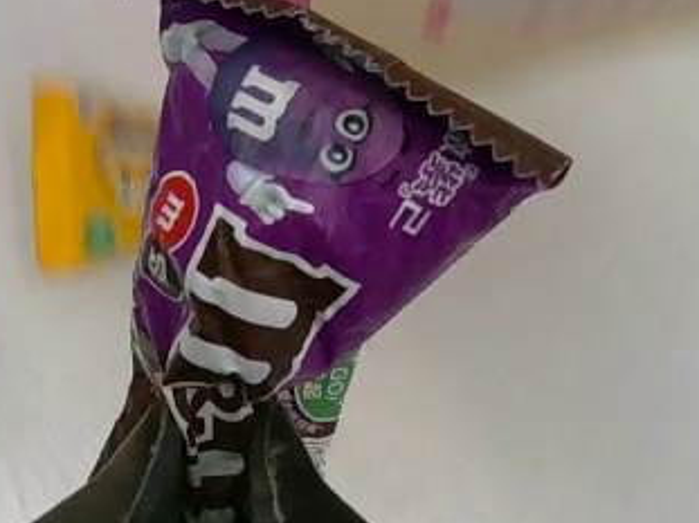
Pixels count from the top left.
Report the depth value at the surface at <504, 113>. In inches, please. ~13.5 inches
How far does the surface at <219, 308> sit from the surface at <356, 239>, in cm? ~2.1 centimeters
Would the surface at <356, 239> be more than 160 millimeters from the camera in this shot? No
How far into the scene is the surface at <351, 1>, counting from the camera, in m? ~0.286 meters
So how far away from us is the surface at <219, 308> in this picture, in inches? ~4.5 inches
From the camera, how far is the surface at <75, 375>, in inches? ~12.3 inches
